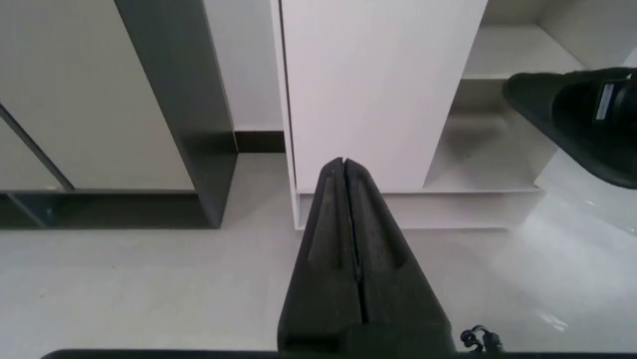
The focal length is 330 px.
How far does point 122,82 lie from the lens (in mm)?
369

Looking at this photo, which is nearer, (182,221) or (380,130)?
(380,130)

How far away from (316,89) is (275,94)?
27.0cm

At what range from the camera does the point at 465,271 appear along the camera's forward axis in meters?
0.53

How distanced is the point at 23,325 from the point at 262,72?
0.55m

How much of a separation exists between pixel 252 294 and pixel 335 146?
0.27 m

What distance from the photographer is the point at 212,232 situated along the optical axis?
1.917 feet

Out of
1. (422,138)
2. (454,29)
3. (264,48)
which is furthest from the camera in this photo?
(264,48)

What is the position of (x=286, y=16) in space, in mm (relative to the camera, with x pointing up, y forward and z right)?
(167, 321, -31)

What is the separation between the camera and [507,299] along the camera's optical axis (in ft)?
1.66

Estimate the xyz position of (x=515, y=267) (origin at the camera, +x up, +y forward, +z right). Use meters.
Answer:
(-0.137, 0.537, 0.329)

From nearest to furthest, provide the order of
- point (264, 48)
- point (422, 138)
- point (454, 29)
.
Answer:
point (454, 29)
point (422, 138)
point (264, 48)

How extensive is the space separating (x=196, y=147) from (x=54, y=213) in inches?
12.80

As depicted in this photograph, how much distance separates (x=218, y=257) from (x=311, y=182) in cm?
21.2

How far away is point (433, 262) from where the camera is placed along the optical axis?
1.773 ft

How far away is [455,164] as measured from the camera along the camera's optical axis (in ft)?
1.73

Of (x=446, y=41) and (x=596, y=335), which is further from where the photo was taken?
(x=596, y=335)

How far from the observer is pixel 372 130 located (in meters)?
0.42

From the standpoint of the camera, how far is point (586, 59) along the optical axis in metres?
0.41

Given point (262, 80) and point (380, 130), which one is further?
point (262, 80)

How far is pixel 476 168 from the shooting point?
521 millimetres

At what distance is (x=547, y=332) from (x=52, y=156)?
759 mm

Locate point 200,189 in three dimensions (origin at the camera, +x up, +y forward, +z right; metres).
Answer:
(-0.008, 0.505, -0.181)
